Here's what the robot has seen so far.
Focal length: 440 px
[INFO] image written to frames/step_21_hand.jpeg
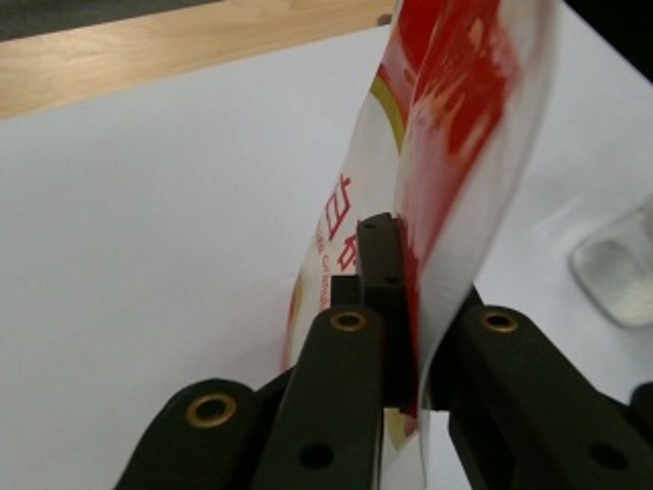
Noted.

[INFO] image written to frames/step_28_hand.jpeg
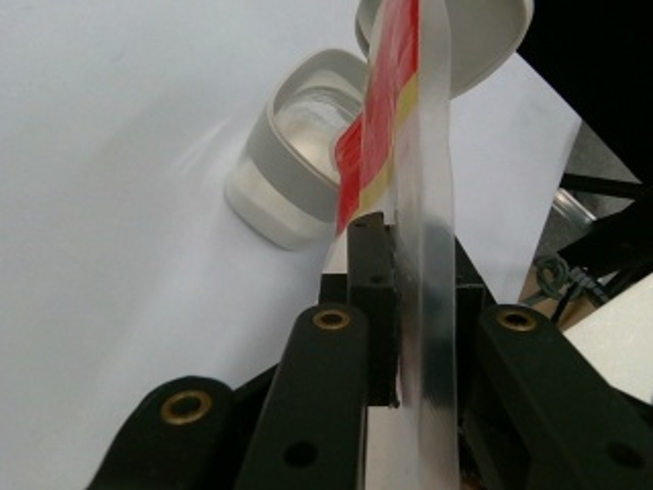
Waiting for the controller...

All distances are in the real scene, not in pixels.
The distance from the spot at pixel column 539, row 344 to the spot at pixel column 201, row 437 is 2.0 inches.
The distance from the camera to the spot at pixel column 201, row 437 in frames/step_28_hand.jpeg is 2.2 inches.
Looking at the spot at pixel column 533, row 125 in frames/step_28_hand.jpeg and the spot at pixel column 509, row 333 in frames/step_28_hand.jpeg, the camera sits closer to the spot at pixel column 509, row 333 in frames/step_28_hand.jpeg.
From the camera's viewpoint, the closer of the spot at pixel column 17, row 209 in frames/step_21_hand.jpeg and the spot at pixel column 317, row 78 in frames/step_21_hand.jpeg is the spot at pixel column 17, row 209 in frames/step_21_hand.jpeg.
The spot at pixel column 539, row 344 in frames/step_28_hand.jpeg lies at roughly 2.6 inches from the camera.
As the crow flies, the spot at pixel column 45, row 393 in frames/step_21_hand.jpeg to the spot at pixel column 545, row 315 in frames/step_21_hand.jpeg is 11.4 inches.
